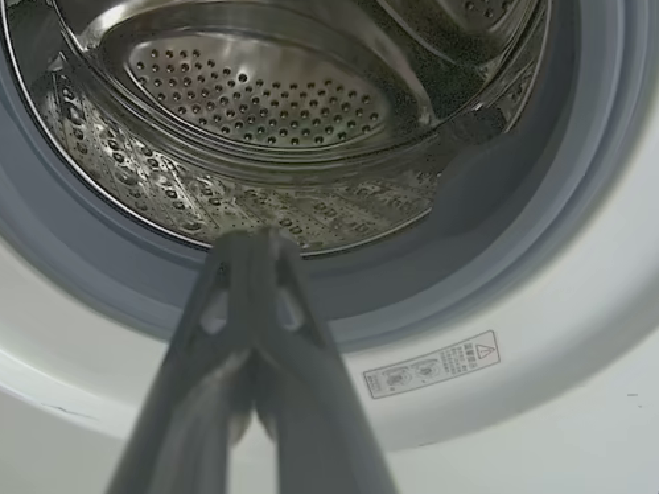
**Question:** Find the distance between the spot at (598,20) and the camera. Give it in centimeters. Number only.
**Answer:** 29.0

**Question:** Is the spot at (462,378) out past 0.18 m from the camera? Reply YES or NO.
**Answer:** YES

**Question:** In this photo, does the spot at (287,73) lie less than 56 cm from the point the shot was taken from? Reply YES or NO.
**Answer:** NO

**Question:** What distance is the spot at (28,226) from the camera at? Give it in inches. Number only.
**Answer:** 14.0

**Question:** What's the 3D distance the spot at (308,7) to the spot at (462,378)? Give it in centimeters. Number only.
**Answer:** 42.7

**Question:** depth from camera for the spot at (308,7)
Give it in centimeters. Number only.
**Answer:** 67.0

